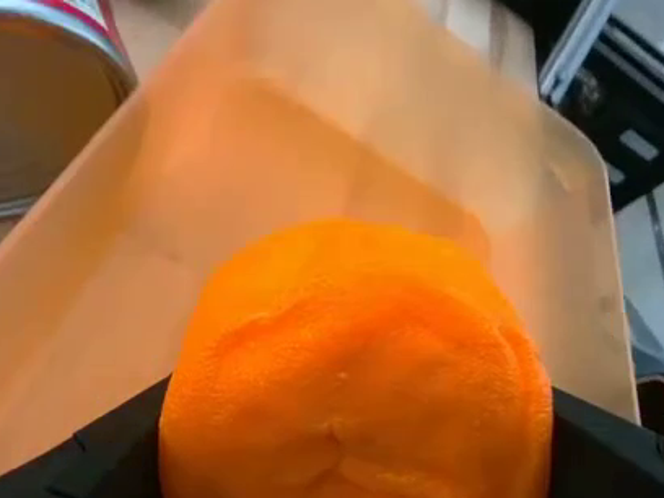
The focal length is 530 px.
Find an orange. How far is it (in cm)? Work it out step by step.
Location: (357, 399)
Opposite edges: (163, 402), (550, 402)
Span in pixels = 550 - 163 = 387 px
Actual span ≈ 5.9 cm
Depth = focal length · actual span / span in pixels = 530 · 5.9 / 387 = 8.1 cm
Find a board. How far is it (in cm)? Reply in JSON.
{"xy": [264, 179], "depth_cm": 23.6}
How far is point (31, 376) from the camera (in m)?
0.153
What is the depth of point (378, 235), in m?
0.087
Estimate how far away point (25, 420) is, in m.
0.146
